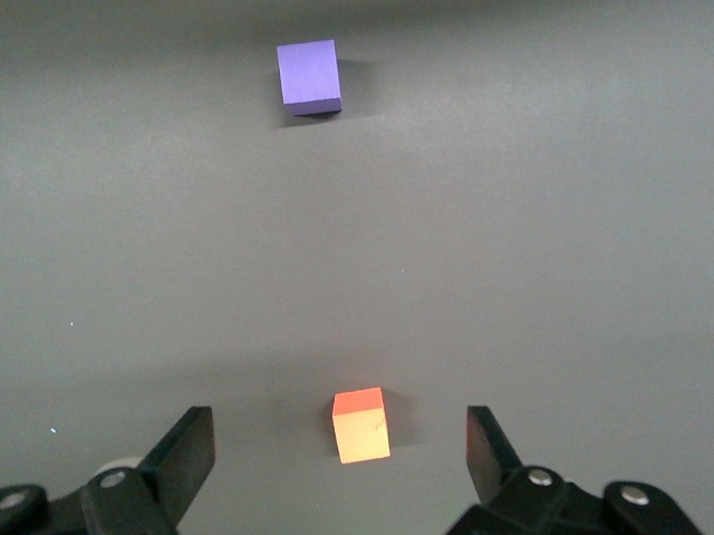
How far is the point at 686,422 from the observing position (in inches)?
22.39

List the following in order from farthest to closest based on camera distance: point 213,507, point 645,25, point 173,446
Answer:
point 213,507 > point 645,25 > point 173,446

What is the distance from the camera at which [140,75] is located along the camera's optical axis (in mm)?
512

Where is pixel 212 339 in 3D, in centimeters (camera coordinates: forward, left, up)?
(55.7, 19.0, -9.1)

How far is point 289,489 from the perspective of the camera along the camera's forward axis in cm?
58.5

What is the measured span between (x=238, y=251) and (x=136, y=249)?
129 millimetres

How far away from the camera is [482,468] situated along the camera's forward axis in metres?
0.129

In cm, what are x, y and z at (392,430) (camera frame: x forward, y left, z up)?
(57.2, -4.3, -21.5)

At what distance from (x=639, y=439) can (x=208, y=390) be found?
0.579 metres

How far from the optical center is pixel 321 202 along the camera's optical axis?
53.2cm

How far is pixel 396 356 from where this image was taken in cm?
55.8

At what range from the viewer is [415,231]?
0.536m

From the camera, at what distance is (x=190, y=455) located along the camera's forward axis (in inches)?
5.21

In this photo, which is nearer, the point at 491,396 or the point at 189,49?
the point at 189,49

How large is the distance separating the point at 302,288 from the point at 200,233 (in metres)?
0.145

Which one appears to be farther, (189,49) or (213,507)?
(213,507)

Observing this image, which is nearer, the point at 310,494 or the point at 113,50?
the point at 113,50

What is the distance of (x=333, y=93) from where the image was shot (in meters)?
0.463

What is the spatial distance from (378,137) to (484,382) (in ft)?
1.118

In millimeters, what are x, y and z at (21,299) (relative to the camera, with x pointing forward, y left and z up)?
(551, 436, -39)

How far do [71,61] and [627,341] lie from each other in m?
0.771

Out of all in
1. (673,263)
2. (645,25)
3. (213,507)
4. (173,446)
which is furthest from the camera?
(213,507)

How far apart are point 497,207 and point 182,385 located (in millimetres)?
464
